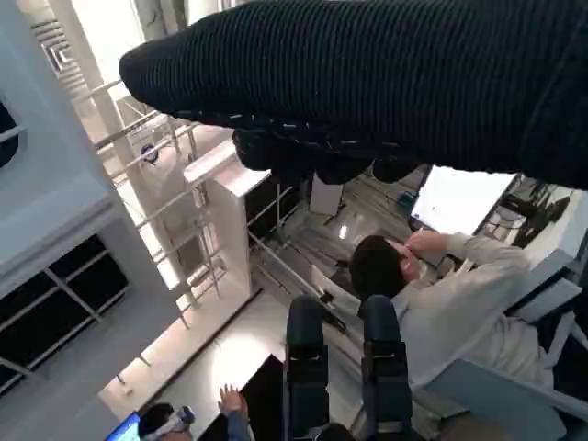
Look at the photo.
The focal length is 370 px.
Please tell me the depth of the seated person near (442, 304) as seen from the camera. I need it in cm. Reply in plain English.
The camera sees the seated person near (442, 304) at a depth of 98.8 cm.
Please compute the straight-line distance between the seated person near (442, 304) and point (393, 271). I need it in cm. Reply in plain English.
The straight-line distance between the seated person near (442, 304) and point (393, 271) is 16.7 cm.
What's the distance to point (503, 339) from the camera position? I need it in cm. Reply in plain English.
The distance from the camera to point (503, 339) is 98.8 cm.
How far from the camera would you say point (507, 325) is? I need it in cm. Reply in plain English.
Point (507, 325) lies at roughly 101.0 cm from the camera.
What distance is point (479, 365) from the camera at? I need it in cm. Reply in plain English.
The distance between the lens and point (479, 365) is 94.5 cm.
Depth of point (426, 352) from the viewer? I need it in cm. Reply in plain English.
In camera coordinates, point (426, 352) has a depth of 100.8 cm.
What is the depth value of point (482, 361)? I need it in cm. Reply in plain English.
The distance between the lens and point (482, 361) is 97.0 cm.
